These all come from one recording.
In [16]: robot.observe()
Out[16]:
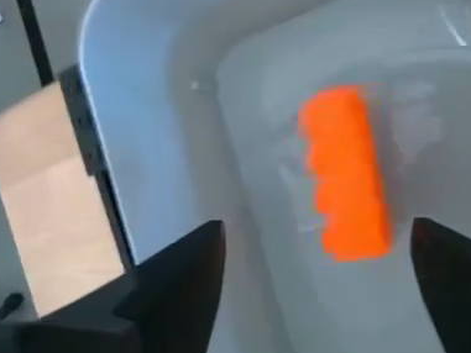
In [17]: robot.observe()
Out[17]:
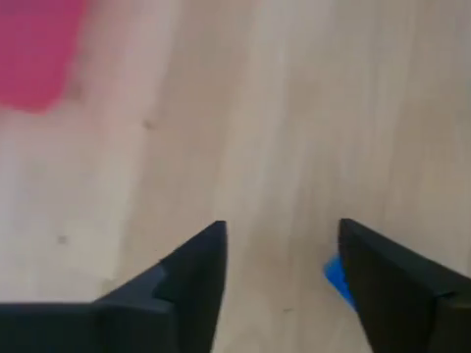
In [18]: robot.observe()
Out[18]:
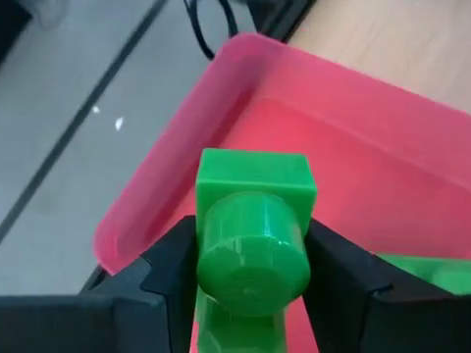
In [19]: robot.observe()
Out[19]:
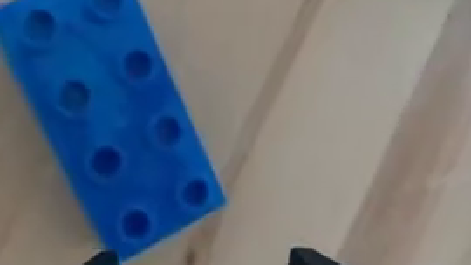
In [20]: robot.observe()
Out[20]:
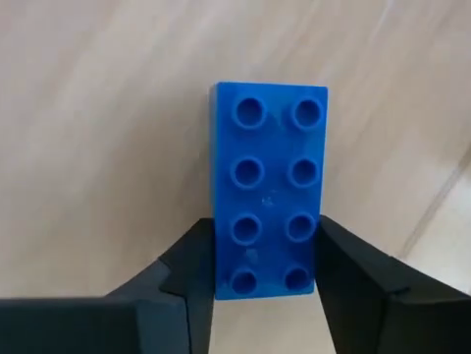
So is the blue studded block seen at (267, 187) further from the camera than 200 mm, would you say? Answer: no
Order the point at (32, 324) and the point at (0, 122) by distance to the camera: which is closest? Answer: the point at (32, 324)
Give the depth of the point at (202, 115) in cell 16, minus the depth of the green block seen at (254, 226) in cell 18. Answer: 133 mm
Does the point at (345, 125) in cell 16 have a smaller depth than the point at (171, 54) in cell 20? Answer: no
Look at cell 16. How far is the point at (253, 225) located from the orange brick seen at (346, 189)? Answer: approx. 67 mm
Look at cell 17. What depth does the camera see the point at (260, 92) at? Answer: approx. 190 mm
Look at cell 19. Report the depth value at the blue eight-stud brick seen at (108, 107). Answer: approx. 126 mm
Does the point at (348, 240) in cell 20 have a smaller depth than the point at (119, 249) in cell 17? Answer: yes
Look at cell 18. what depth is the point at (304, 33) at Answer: approx. 277 mm
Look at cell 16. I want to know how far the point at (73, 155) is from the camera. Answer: approx. 273 mm
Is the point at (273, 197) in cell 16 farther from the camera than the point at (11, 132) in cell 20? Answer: yes
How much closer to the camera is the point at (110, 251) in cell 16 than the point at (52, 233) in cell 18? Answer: 1063 mm
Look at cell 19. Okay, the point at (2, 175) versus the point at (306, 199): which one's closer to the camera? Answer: the point at (2, 175)
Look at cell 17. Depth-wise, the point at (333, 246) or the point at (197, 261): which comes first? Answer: the point at (197, 261)
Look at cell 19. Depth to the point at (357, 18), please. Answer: approx. 183 mm
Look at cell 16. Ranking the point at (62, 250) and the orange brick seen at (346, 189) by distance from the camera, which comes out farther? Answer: the point at (62, 250)
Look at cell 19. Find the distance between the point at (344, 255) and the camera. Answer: approx. 186 mm
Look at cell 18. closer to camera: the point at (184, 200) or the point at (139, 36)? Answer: the point at (184, 200)
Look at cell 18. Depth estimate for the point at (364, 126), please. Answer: approx. 239 mm
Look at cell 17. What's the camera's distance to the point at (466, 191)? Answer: approx. 166 mm
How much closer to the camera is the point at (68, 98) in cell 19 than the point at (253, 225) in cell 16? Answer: 88 mm
